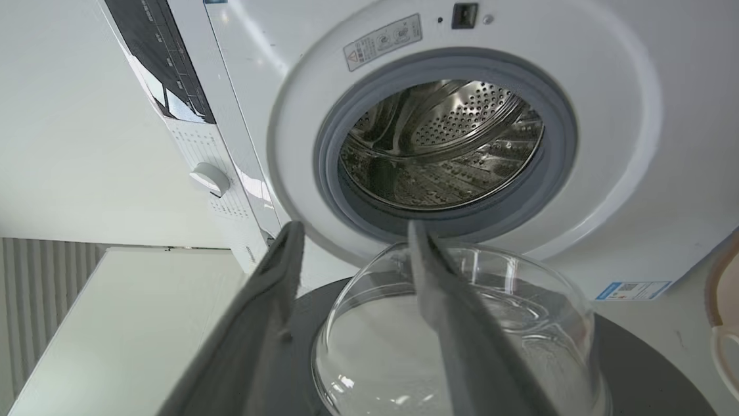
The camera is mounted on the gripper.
**Question:** What is the distance between the camera and the spot at (687,89)?
**Answer:** About 32.7 cm.

**Question:** Need depth of the spot at (303,161) from the camera.
**Answer:** About 44.1 cm.

**Question:** What's the range from the camera to the spot at (544,178)?
**Answer:** About 44.7 cm.

